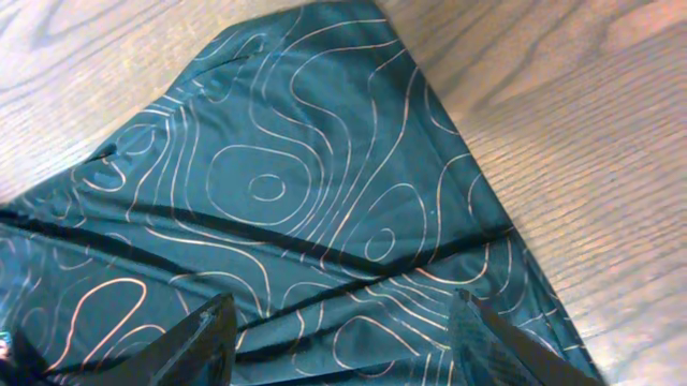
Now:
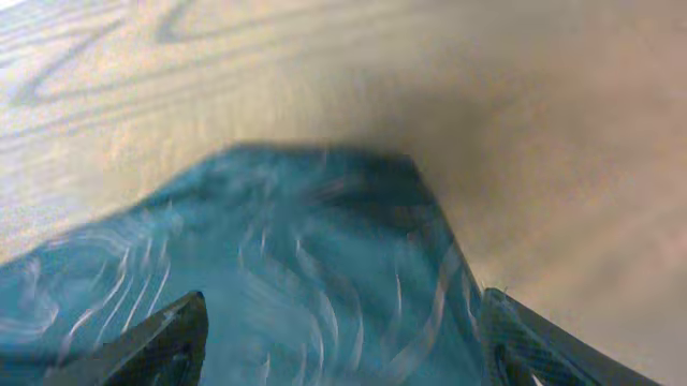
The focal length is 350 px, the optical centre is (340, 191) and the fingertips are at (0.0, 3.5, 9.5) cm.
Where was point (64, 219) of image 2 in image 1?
[102, 127]
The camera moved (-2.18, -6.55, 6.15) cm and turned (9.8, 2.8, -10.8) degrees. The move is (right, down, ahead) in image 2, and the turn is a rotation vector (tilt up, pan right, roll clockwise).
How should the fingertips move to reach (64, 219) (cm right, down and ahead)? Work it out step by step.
Match in image 1: (102, 127)
Lens distortion: small
Without the rotation = (102, 127) rotated by (-9.8, -2.8, 10.8) degrees = (94, 141)
Parallax in y = 141 - 219 = -78 px
Pixels from centre = 141 - 191 = -50 px
Depth = (focal length * move down - pixels from centre * move ahead) / parallax = (350 * (-6.55) - (-50) * 6.15) / (-78) = (-2292.5 - (-307.5)) / (-78) = -1985 / (-78) = 25.4 cm
Right of the camera ≈ -20.3 cm
Down from the camera ≈ 2.1 cm
Offset = (right, down, depth) - fingertips = (-20.3, 2.1, 25.4) - (0.0, 3.5, 9.5) = (-20.3, -1.4, 15.9) cm
Is that point where the fingertips would close? no
